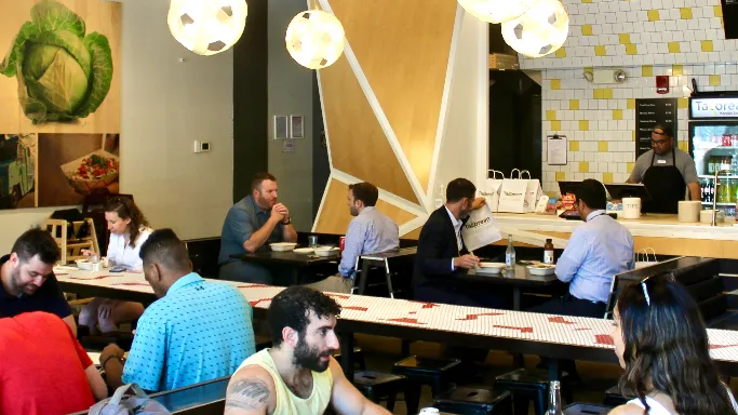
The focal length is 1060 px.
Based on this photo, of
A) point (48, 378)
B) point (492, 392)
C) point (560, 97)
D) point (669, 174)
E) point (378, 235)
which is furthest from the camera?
point (560, 97)

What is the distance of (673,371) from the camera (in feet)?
8.51

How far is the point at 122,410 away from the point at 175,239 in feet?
4.61

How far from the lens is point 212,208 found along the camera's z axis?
39.9ft

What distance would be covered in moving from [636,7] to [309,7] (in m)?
3.37

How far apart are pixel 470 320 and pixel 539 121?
7.05m

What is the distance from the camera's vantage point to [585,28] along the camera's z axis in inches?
433

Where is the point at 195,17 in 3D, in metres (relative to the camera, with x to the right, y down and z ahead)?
(-1.00, -1.10, 6.07)

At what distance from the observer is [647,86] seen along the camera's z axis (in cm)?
1115

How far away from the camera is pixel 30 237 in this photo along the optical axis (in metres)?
4.34

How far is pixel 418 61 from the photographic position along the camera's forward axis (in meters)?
9.96

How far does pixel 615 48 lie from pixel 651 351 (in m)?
8.78

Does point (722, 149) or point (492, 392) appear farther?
point (722, 149)

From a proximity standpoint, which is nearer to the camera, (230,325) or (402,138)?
(230,325)

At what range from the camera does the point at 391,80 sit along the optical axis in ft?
33.1

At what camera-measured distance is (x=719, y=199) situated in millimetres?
10621

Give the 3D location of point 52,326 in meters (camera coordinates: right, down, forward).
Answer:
(-1.05, 0.40, 3.54)

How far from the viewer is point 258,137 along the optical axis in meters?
12.8

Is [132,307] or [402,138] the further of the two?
[402,138]

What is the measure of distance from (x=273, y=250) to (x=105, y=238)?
3.05 m

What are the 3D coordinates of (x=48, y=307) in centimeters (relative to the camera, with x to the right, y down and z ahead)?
(-139, 43, 462)

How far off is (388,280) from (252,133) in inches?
222

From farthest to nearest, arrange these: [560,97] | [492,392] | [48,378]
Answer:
[560,97] → [492,392] → [48,378]
